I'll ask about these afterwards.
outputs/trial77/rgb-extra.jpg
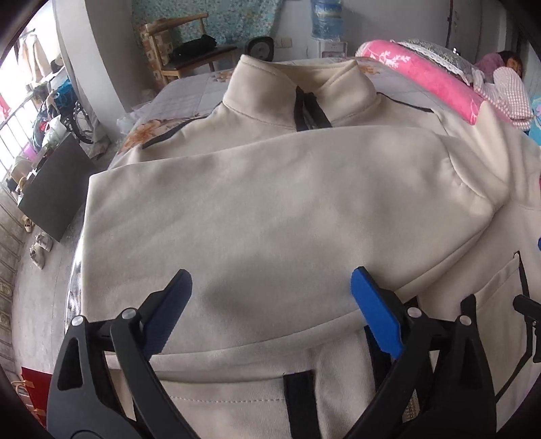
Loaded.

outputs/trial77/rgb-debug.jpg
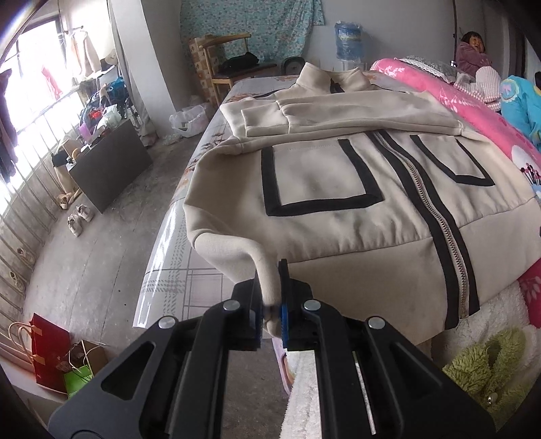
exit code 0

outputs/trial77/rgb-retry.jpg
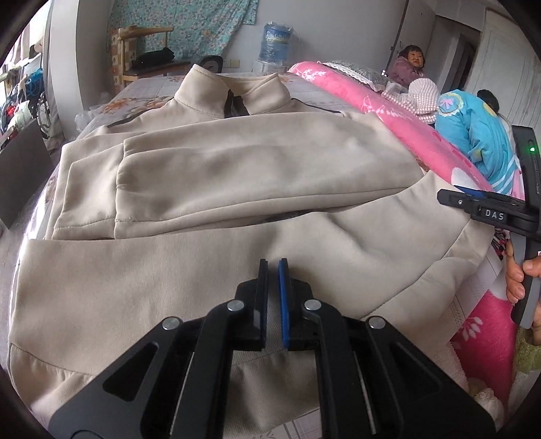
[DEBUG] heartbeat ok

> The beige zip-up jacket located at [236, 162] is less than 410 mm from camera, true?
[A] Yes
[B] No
A
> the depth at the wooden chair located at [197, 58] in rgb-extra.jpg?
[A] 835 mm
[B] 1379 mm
A
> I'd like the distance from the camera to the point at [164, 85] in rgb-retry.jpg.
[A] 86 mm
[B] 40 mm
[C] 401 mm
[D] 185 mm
C
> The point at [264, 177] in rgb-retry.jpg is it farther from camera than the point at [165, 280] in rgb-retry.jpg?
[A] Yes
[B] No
A
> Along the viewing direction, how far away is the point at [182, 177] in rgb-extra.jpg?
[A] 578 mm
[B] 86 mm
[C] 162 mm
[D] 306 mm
C
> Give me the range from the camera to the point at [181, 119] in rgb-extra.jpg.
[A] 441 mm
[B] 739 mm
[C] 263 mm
C
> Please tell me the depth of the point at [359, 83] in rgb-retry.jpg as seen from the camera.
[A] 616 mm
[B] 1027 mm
A
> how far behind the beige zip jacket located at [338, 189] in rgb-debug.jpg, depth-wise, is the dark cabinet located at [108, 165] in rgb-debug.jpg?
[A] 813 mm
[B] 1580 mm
A
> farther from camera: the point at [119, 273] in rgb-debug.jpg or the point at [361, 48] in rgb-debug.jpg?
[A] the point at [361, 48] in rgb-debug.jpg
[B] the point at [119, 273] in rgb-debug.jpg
A
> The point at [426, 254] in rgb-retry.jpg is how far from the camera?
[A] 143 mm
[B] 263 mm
A
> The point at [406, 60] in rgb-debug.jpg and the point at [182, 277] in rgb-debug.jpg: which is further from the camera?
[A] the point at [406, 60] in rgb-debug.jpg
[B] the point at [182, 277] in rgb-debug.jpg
A
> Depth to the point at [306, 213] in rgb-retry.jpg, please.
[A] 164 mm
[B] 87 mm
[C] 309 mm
A
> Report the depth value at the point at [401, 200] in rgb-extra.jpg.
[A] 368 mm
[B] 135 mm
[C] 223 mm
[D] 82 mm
B
